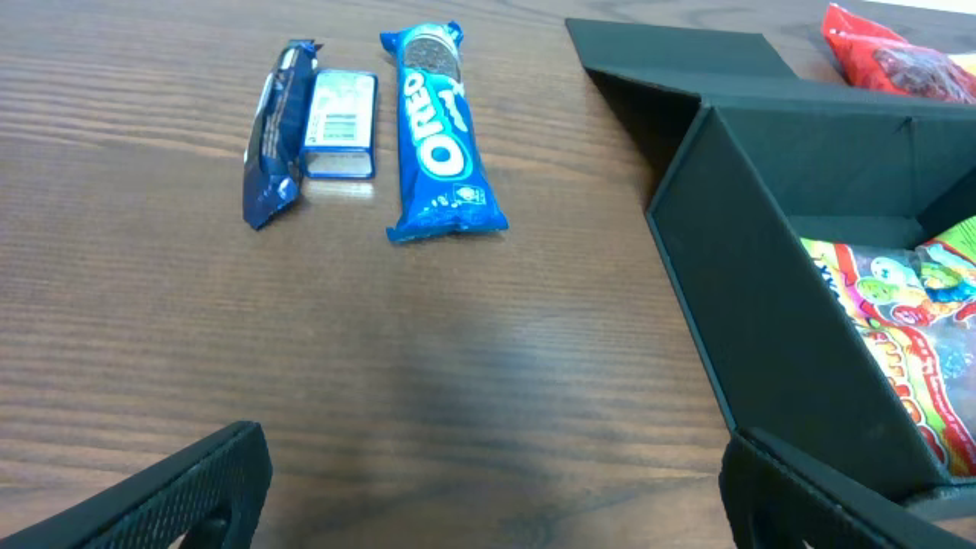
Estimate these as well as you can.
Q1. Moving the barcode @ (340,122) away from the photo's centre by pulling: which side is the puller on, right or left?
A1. left

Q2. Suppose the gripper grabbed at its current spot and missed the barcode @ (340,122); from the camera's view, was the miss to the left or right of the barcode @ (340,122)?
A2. right

